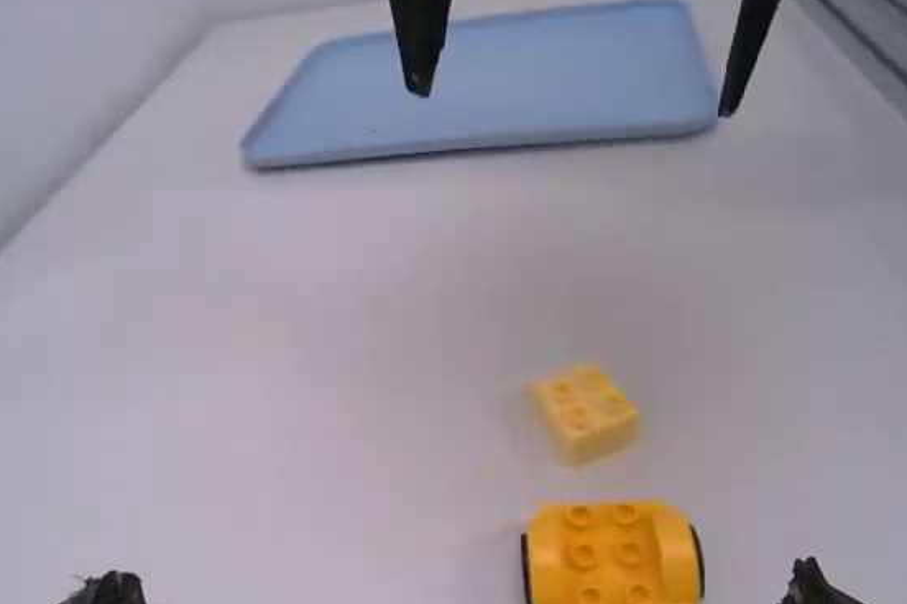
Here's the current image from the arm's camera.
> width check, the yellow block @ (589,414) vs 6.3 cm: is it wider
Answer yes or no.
No.
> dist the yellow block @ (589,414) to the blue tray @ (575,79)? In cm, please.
38.3
